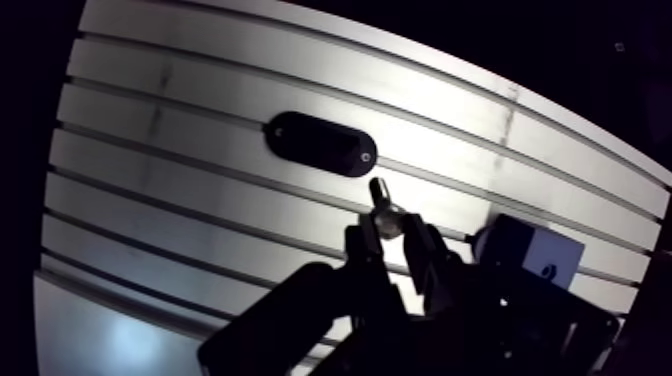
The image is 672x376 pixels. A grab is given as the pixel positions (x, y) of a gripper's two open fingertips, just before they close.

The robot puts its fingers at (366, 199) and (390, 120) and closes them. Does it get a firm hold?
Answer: No

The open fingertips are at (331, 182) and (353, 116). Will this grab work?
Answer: Yes

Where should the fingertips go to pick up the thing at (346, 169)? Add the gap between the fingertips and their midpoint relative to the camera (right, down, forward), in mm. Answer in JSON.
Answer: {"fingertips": [[312, 178], [332, 108]], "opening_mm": 67, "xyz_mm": [1, -45, 354]}

